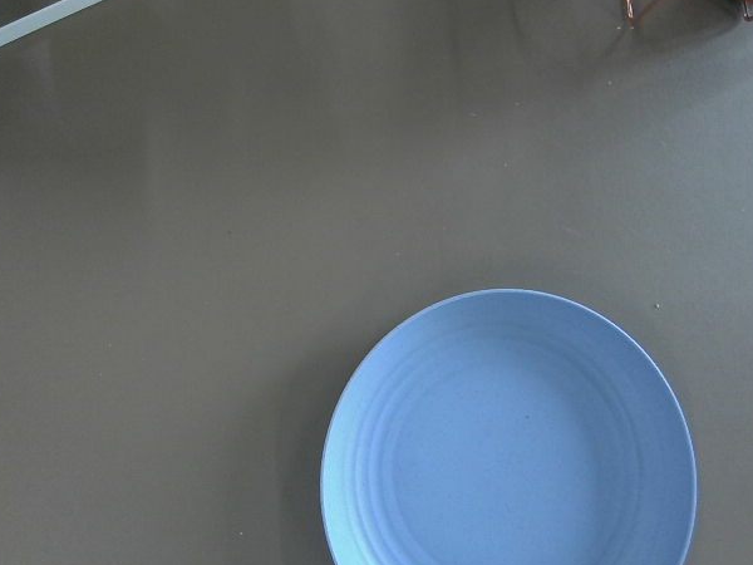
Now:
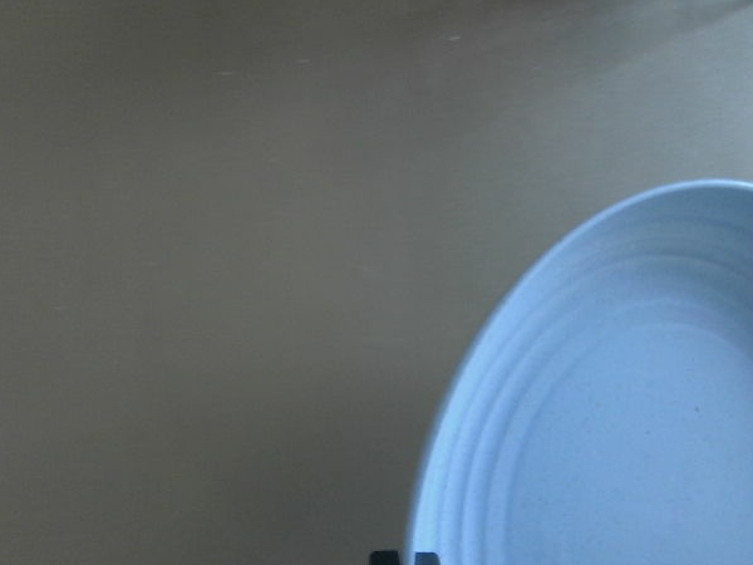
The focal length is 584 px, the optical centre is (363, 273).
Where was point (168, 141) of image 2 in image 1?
[450, 155]
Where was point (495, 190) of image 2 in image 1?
[652, 176]
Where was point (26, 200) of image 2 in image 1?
[375, 193]
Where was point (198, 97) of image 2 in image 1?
[465, 128]
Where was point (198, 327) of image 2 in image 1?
[473, 264]
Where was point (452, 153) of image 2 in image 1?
[622, 153]
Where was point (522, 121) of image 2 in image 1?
[668, 130]
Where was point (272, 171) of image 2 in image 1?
[510, 170]
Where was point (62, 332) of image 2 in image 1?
[398, 267]
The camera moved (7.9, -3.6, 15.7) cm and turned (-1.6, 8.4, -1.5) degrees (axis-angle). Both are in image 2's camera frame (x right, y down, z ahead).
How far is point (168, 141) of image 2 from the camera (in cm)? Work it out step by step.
Same point in image 1: (450, 155)
Lens distortion: small
Without the rotation = (450, 155) rotated by (1.6, -8.4, 1.5) degrees = (367, 141)
Parallax in x = 367 - 168 = 199 px
Pixels from centre = 367 - 363 = 4 px
Depth = (focal length * move right - pixels from centre * move ahead) / parallax = (584 * 7.9 - 4 * 15.7) / 199 = (4613.6 - 62.8) / 199 = 4550.8 / 199 = 22.9 cm
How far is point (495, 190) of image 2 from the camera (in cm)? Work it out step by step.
Same point in image 1: (652, 176)
Lens distortion: small
Without the rotation = (652, 176) rotated by (1.6, -8.4, 1.5) degrees = (555, 171)
Parallax in x = 555 - 495 = 60 px
Pixels from centre = 555 - 363 = 192 px
Depth = (focal length * move right - pixels from centre * move ahead) / parallax = (584 * 7.9 - 192 * 15.7) / 60 = (4613.6 - 3014.4) / 60 = 1599.2 / 60 = 26.7 cm
